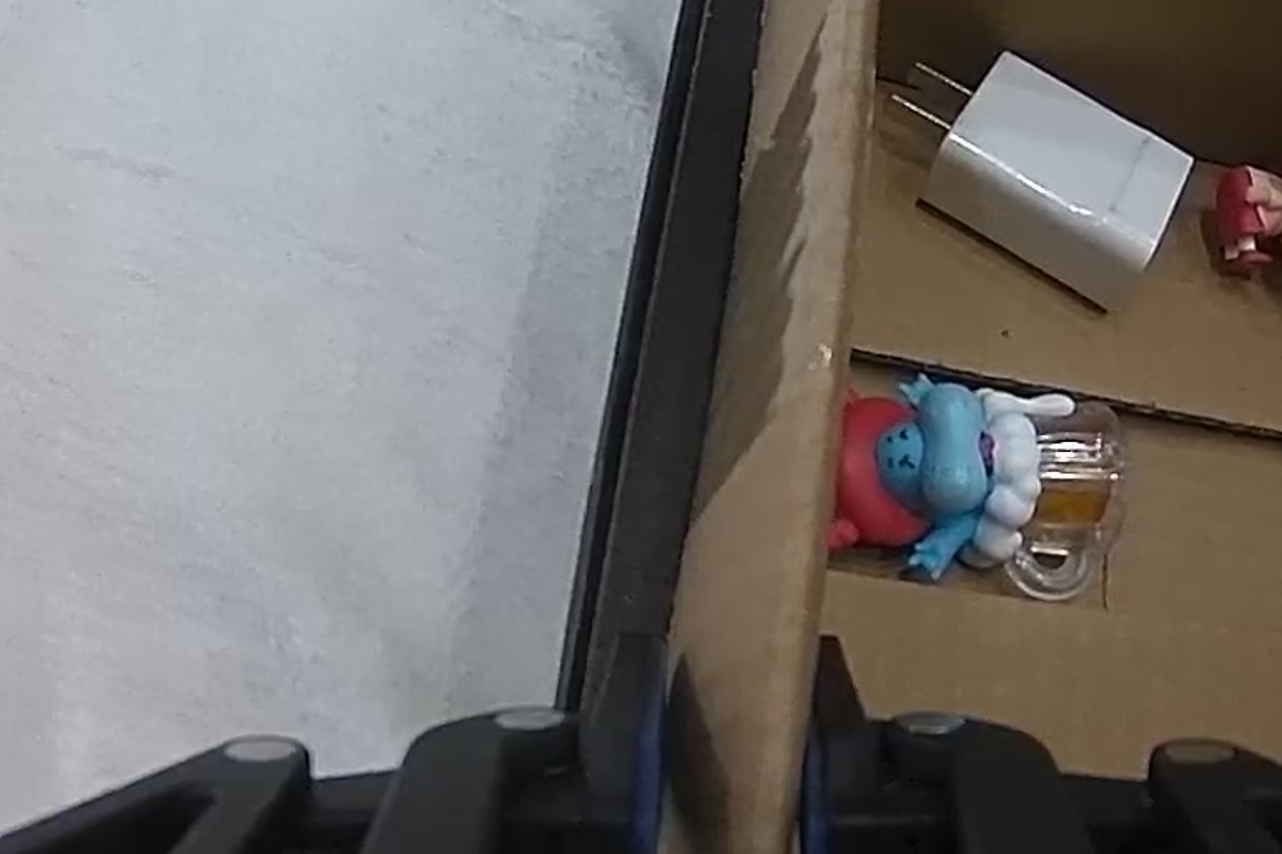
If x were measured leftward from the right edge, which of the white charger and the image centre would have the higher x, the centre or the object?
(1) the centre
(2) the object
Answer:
1
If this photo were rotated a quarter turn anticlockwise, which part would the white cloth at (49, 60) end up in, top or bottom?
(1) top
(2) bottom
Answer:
2
